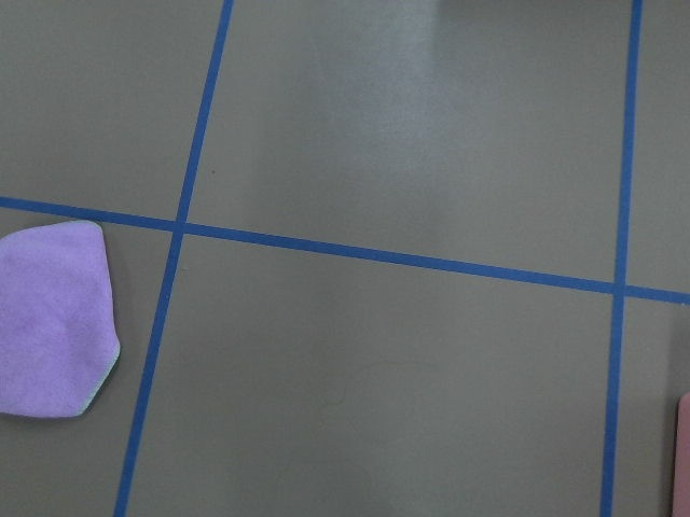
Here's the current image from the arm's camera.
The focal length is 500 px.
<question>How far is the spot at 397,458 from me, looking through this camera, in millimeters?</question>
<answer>424 millimeters</answer>
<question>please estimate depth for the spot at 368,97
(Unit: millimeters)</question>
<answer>477 millimeters</answer>
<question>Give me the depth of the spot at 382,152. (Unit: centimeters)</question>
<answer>46.8 centimeters</answer>
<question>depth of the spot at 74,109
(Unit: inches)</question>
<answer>18.9 inches</answer>
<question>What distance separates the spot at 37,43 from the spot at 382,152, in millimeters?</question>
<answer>360 millimeters</answer>
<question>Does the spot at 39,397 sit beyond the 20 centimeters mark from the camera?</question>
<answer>Yep</answer>
